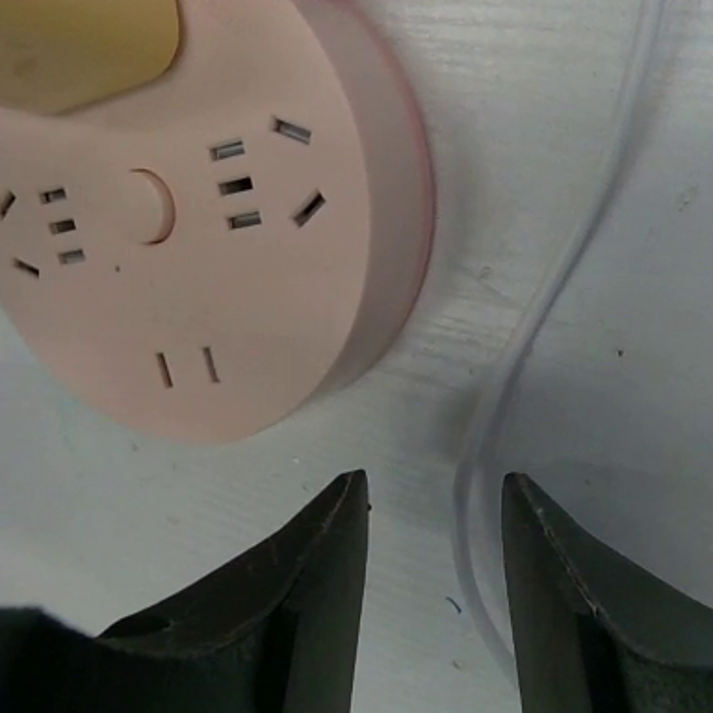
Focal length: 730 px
To place the socket at the yellow plug, would a person move it down or up in the picture? up
Relative to the yellow plug, is the socket on the left or the right in the image? right
After a forward step of 0.8 in, would the gripper's fingertips sit beyond the socket? No.
